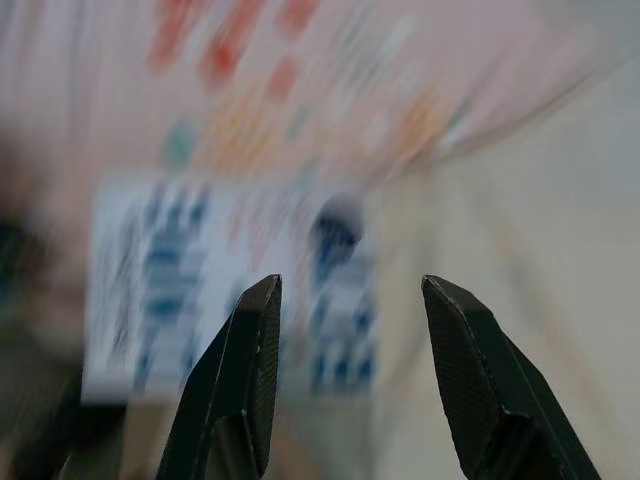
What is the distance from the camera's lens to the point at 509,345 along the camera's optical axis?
0.079 meters

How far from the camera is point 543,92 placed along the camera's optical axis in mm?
376

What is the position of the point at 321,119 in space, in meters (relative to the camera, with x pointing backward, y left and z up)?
(-0.307, -0.001, 0.088)

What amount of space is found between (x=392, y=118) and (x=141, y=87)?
190mm

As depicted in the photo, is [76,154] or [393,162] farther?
[393,162]

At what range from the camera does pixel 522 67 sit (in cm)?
35.9

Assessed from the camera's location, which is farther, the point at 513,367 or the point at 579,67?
the point at 579,67

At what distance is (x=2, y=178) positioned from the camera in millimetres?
272

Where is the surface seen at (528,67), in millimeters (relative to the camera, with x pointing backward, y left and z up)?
(-362, -188, 151)

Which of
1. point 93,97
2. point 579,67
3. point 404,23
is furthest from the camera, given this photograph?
point 579,67

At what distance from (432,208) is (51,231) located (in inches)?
11.04

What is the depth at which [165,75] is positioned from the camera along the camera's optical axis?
27.7 centimetres

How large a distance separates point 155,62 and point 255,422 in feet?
0.903

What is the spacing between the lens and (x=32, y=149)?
27.2 centimetres

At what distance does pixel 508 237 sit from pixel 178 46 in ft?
0.895

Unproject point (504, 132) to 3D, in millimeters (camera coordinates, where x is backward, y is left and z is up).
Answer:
(-362, -166, 93)

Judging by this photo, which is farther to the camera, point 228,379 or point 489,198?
point 489,198

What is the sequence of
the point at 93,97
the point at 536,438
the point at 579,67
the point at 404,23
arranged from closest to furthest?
the point at 536,438 < the point at 93,97 < the point at 404,23 < the point at 579,67

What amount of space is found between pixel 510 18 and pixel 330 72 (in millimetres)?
176

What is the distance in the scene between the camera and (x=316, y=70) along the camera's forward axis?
0.990 feet

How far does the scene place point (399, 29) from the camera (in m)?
0.321

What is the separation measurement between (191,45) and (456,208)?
231 mm

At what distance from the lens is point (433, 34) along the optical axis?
32.9 centimetres
